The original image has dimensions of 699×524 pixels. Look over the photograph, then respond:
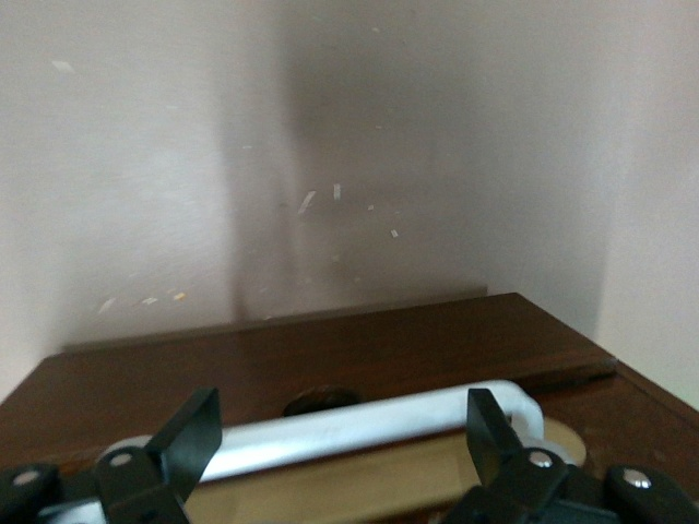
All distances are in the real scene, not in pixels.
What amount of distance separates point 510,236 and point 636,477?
0.240 metres

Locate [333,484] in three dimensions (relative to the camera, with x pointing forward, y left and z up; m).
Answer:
(0.162, 0.007, -0.084)

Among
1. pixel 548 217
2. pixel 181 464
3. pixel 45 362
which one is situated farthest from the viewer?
pixel 548 217

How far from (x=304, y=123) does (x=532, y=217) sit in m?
0.181

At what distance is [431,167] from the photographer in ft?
0.949

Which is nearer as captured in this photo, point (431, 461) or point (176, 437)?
point (176, 437)

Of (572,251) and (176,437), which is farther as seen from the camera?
(572,251)

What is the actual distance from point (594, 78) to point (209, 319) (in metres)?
0.316

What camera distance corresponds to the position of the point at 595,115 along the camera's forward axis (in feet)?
0.993

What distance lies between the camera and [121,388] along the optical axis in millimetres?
226

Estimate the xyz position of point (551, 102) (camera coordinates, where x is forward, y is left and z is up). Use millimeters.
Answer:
(293, -138, 115)

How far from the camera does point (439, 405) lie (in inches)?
6.43

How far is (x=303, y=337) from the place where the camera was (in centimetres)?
27.4

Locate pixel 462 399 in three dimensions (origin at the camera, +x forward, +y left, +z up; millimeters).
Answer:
(166, -43, -52)

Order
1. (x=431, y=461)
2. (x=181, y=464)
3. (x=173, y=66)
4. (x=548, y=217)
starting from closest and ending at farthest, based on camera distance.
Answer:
(x=181, y=464) < (x=431, y=461) < (x=173, y=66) < (x=548, y=217)

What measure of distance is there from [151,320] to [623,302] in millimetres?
373

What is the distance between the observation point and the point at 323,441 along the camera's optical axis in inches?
5.97

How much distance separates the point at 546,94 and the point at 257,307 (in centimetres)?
24.8

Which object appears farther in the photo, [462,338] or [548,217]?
[548,217]

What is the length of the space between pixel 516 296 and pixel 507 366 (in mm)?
103

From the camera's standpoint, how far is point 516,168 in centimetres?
30.3

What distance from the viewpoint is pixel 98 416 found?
202 millimetres

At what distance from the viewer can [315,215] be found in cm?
28.2
